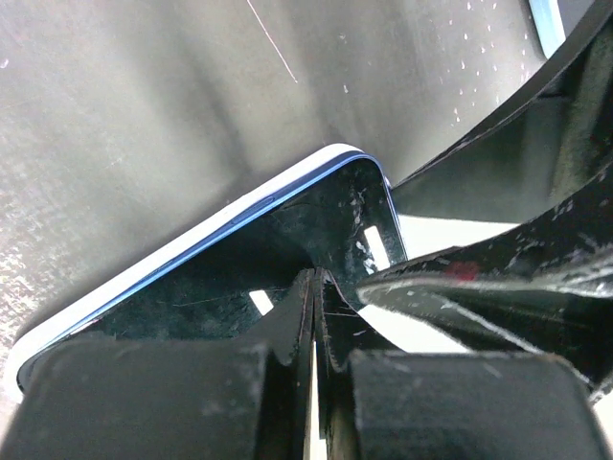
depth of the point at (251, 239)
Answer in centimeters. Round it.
Around 14 centimeters.
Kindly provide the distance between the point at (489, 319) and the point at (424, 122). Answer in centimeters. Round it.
Around 10 centimeters.
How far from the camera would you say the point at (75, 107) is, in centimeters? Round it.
Around 11 centimeters.
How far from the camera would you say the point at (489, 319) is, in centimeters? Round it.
Around 11 centimeters.
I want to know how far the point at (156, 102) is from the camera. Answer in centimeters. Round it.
Around 12 centimeters.
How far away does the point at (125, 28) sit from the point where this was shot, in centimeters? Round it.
Around 11 centimeters.
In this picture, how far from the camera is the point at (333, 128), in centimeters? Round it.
Around 15 centimeters.
